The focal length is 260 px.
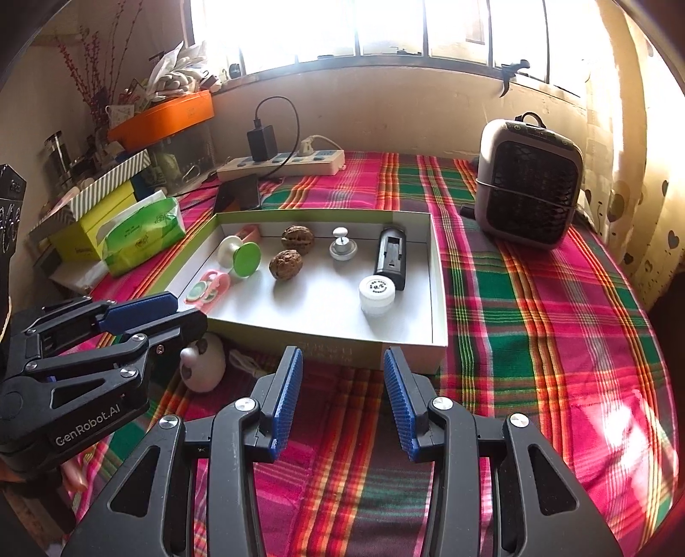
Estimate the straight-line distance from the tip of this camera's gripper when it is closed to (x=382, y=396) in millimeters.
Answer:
47

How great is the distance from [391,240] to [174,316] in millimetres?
181

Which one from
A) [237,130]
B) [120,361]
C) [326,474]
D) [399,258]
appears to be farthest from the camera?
[237,130]

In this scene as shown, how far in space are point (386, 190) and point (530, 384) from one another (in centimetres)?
31.1

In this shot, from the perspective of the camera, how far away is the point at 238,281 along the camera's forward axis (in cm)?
24.1

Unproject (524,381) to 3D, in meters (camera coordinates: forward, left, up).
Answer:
(0.144, -0.129, -0.066)

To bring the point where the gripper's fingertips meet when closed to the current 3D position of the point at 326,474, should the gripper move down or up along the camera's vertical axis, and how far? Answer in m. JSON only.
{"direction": "down", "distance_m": 0.069}

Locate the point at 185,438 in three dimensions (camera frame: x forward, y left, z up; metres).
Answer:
(0.062, 0.049, -0.047)

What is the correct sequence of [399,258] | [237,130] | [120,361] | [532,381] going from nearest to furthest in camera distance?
[120,361], [532,381], [399,258], [237,130]

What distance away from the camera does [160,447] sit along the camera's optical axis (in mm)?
52

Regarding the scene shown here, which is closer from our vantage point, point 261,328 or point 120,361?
point 120,361

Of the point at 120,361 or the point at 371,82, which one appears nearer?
the point at 120,361

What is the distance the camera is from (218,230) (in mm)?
287

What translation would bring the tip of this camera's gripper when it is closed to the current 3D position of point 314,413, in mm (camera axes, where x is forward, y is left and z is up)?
(21, 18, -42)

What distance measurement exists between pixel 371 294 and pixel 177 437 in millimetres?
155

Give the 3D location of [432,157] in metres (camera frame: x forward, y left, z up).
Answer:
(0.460, -0.183, 0.260)

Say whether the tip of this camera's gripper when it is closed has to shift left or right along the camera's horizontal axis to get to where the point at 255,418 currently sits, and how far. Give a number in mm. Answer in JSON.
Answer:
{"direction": "left", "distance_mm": 28}

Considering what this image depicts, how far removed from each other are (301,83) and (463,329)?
574mm

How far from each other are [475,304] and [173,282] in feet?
0.910

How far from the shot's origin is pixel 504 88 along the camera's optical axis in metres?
0.337

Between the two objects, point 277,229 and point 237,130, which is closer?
point 277,229

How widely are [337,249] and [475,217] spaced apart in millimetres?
166

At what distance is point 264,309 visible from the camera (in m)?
0.214

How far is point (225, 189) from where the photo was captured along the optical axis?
406 millimetres

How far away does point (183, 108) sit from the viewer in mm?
387

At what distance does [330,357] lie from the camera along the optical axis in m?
0.165

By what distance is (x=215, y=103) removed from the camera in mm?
490
